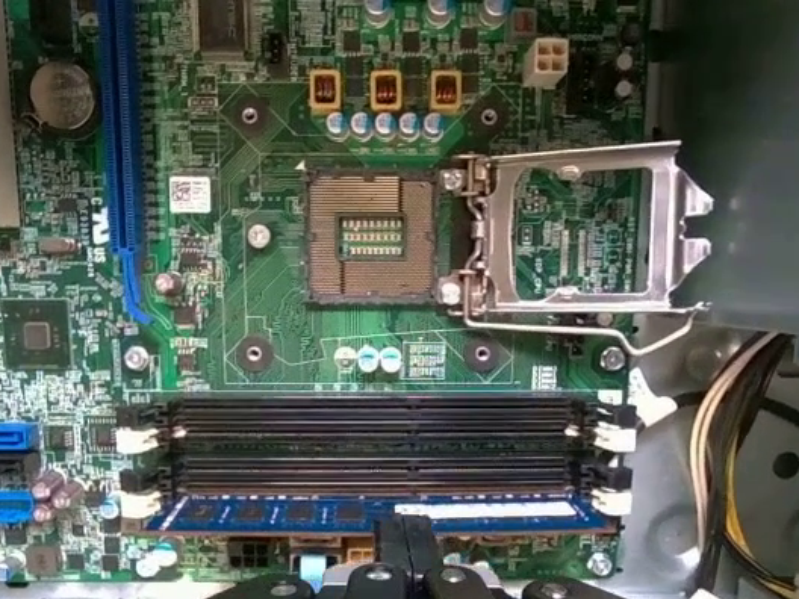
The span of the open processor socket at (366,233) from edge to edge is 4.1 cm.
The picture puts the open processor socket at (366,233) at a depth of 19.1 cm.
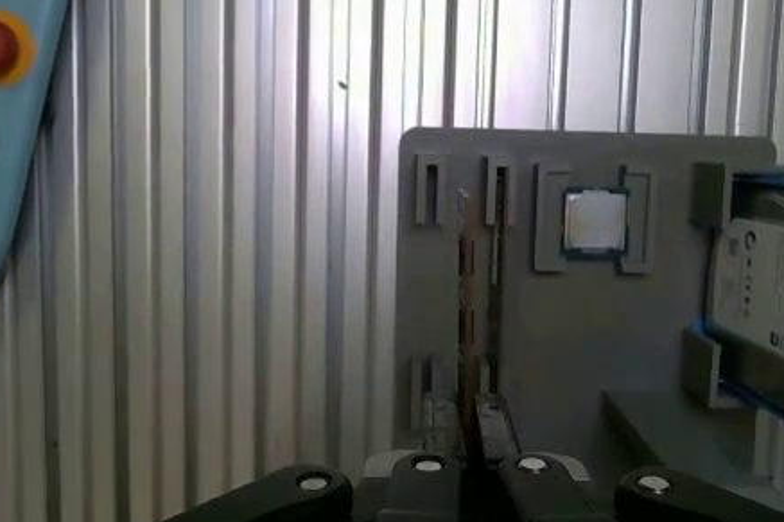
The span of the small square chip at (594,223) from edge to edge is 3.3 cm.
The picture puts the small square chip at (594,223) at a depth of 37.3 cm.
